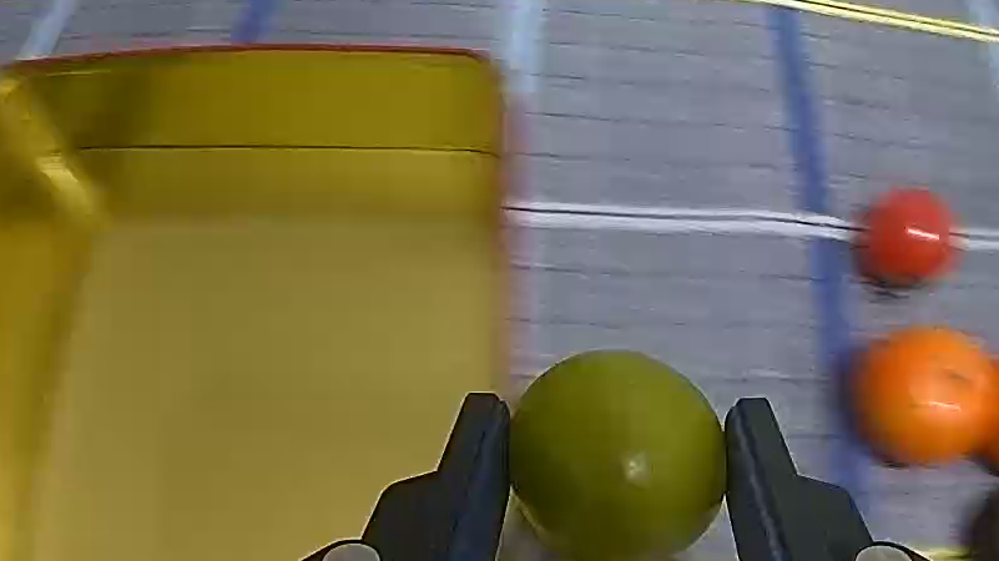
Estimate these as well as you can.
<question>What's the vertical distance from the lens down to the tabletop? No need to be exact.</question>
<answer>201mm</answer>
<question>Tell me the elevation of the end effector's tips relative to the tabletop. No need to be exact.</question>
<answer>72mm</answer>
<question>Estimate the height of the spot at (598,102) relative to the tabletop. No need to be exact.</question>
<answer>0mm</answer>
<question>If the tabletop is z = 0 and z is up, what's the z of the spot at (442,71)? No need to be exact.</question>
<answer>42mm</answer>
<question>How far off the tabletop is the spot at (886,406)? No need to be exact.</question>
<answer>22mm</answer>
